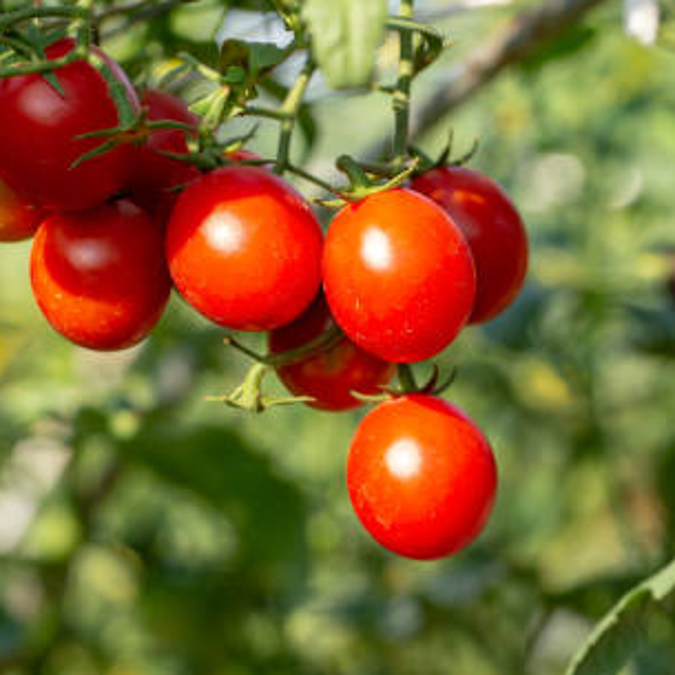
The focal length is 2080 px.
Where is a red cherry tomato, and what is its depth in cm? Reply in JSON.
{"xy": [56, 133], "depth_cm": 38.2}
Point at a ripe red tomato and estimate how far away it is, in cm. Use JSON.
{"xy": [397, 275], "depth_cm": 37.5}
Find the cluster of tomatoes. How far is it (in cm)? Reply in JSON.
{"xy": [253, 271], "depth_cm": 38.3}
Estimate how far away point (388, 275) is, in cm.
37.6
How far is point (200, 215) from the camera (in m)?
0.388
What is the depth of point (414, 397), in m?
0.406
